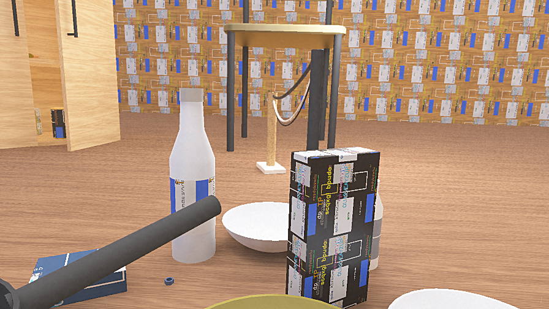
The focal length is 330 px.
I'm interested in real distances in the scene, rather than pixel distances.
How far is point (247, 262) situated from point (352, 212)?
18.6 cm

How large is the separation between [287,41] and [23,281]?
3.893ft

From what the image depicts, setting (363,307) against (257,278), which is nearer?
(363,307)

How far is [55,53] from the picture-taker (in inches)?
58.13

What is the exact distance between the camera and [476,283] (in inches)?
16.48

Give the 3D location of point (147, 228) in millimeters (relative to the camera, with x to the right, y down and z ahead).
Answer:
(-108, 63, 284)

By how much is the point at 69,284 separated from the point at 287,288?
20.5cm

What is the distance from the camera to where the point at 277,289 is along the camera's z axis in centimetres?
39.3

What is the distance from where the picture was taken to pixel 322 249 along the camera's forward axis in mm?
327

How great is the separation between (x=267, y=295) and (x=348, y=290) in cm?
10.0

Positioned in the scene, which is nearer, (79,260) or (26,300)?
(26,300)

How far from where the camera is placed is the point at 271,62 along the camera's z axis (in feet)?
9.41

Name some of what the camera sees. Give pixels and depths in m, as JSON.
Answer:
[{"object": "bowl", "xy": [259, 225], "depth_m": 0.557}, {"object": "box", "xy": [331, 224], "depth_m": 0.327}, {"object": "bottle", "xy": [192, 177], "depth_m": 0.424}]

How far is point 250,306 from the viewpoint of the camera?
304 millimetres

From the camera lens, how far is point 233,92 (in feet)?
3.98

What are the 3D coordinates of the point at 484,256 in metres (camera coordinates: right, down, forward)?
(0.312, 0.151, 0.490)

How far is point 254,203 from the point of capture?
0.57 meters

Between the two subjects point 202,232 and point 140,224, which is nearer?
point 202,232
